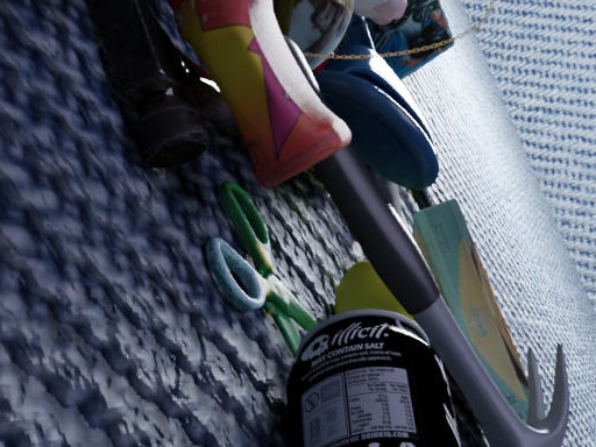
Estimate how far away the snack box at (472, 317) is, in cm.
87.4
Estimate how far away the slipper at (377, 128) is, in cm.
71.6
